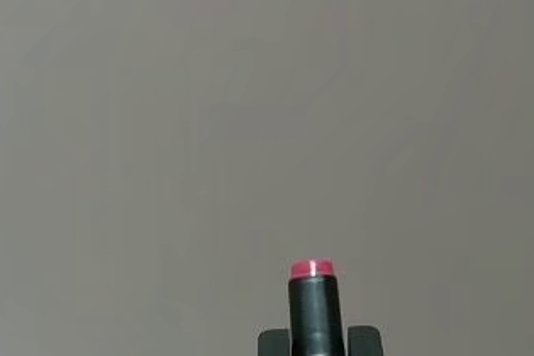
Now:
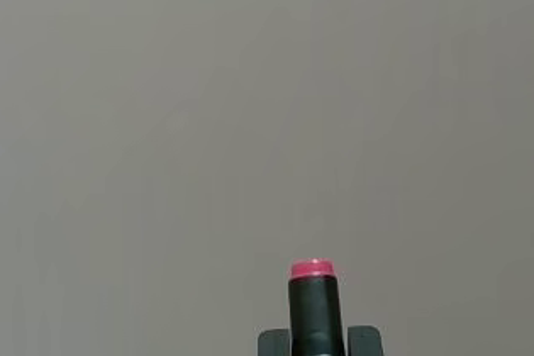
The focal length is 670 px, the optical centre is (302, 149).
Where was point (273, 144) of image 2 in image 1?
[87, 55]
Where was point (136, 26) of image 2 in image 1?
out of view
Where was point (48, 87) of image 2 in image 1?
out of view
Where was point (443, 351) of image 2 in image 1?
[259, 241]
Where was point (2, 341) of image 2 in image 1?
out of view
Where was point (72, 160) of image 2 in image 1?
out of view
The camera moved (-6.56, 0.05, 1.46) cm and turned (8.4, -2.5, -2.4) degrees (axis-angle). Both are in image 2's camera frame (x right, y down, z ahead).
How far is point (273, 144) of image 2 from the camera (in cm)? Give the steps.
Match in image 1: (87, 55)
Lens distortion: small
Without the rotation = (87, 55) rotated by (-8.4, 2.5, 2.4) degrees = (123, 146)
Parallax in x = 123 - 273 = -150 px
Pixels from centre = 123 - 302 = -179 px
Depth = (focal length * move right - pixels from centre * move ahead) / parallax = (670 * (-6.56) - (-179) * 1.46) / (-150) = (-4395.2 - (-261.34)) / (-150) = -4133.86 / (-150) = 27.6 cm
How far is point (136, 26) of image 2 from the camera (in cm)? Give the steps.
Match in image 1: out of view, so can't triangulate
Depth by eye ≈ 27.9 cm
